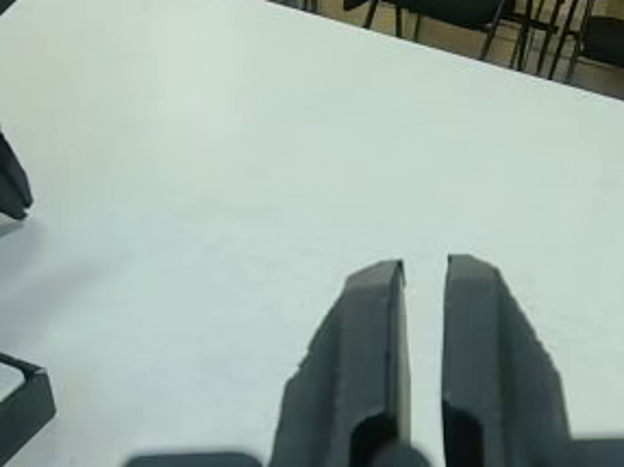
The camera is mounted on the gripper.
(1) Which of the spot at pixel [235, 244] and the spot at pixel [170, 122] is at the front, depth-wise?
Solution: the spot at pixel [235, 244]
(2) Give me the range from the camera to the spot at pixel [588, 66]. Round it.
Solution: 2.57 metres
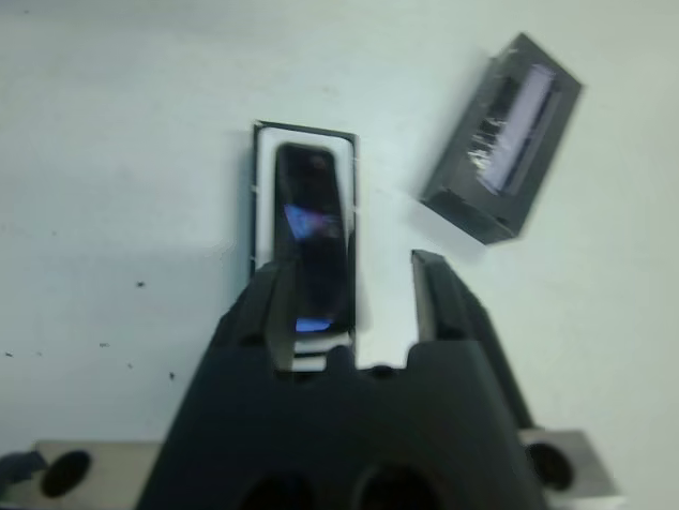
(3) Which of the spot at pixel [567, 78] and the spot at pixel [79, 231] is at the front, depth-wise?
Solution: the spot at pixel [79, 231]
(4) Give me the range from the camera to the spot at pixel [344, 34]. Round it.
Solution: 0.19 metres
